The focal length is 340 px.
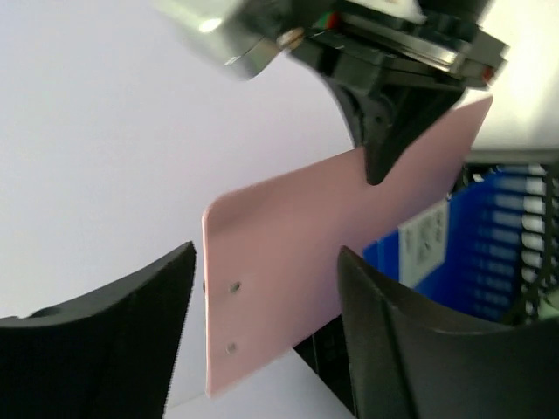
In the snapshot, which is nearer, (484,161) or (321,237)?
(321,237)

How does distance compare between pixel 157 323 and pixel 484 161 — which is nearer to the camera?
pixel 157 323

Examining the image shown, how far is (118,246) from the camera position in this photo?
42.1 centimetres

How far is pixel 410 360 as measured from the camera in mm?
61

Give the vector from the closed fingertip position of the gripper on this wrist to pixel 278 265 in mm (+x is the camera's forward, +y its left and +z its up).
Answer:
(58, -6, -15)

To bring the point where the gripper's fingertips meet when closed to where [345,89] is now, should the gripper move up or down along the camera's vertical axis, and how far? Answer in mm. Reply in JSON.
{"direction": "up", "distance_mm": 79}

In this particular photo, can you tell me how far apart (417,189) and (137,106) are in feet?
1.058

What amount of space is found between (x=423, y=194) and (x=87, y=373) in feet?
0.991

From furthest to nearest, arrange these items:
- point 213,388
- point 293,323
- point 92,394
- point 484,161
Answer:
point 484,161 → point 293,323 → point 213,388 → point 92,394

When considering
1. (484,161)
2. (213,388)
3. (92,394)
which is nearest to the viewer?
(92,394)

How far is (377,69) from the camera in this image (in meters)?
0.126

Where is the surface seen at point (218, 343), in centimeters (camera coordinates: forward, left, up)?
(20.4, 3.6, -7.9)

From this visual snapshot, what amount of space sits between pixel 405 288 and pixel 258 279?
0.116 m

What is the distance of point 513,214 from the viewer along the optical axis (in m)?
0.416

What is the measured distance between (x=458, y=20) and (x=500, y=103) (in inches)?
14.99

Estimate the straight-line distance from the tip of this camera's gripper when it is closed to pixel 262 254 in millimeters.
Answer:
43

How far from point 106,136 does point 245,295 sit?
295 mm

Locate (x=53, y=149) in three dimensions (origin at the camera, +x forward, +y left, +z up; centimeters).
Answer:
(37.1, 24.6, 6.8)

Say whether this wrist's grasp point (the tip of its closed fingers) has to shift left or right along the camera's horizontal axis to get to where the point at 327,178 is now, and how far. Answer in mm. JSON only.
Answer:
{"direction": "right", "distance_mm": 34}

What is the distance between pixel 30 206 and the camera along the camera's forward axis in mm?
374

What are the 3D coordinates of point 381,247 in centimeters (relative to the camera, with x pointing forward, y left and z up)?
(21.7, -6.5, -2.3)

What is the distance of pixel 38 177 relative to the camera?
0.371 metres

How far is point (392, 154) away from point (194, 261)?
135mm

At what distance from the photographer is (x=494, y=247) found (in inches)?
15.44

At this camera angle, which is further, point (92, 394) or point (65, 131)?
point (65, 131)

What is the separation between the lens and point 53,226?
0.388m

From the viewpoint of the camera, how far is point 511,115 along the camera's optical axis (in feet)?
1.372
